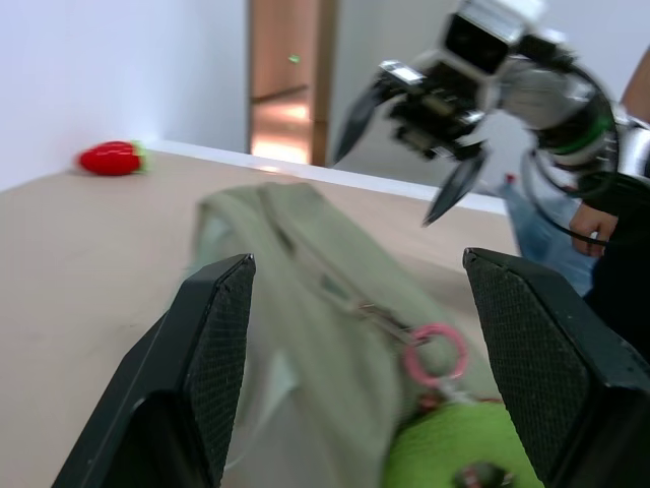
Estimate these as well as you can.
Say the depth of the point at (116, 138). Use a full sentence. Relative to the camera, the point at (116, 138) sits at a depth of 814 mm.
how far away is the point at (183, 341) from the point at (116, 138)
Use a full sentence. The Euclidean distance from the point at (116, 138) to the point at (183, 341) measures 886 mm.
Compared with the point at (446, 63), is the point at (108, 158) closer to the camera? Nope.
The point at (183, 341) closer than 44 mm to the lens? Nope.
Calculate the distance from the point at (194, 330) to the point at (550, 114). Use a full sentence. The point at (194, 330) and the point at (550, 114) are 356 mm apart.
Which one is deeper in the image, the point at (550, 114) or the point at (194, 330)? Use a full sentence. From the camera's viewpoint, the farther of the point at (194, 330) and the point at (550, 114) is the point at (550, 114).
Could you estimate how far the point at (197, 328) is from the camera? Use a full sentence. The distance from the camera to the point at (197, 328) is 66 mm.
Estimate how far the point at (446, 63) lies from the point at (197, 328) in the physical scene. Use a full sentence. The estimated distance from the point at (446, 63) to the point at (197, 328) is 269 mm.
